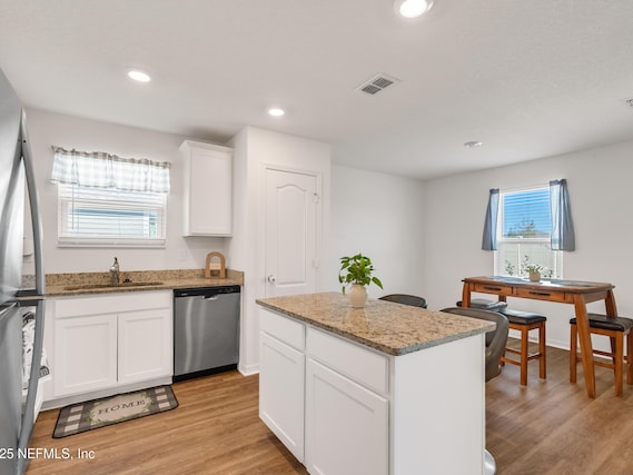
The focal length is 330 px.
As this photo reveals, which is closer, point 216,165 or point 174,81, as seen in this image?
point 174,81

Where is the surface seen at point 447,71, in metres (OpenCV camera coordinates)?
(0.91, -1.15, 2.29)

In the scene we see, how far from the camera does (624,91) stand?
2463 mm

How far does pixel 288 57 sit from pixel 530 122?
2.45m

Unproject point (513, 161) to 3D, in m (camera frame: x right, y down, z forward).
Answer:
(2.75, -1.06, 4.56)

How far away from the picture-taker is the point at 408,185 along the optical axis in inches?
232

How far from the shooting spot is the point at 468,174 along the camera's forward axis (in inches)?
209

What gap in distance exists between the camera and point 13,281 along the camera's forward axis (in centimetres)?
102

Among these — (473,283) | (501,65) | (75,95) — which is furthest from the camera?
(473,283)

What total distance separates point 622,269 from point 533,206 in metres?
1.27

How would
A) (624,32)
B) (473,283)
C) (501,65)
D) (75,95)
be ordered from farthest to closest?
(473,283) → (75,95) → (501,65) → (624,32)

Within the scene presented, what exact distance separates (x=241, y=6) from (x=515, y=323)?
129 inches

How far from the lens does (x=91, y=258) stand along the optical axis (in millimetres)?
3308

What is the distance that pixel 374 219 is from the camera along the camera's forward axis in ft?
17.9

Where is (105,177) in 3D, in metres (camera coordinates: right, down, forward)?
(-2.05, -0.59, 3.35)

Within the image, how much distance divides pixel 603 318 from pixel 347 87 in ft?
10.1

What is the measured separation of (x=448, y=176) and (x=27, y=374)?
5.65 m

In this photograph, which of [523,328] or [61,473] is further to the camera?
[523,328]

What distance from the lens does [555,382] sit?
305 cm

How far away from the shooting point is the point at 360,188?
5.31 metres

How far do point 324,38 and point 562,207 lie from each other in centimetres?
380

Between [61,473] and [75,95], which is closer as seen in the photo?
[61,473]

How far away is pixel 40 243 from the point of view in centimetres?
118
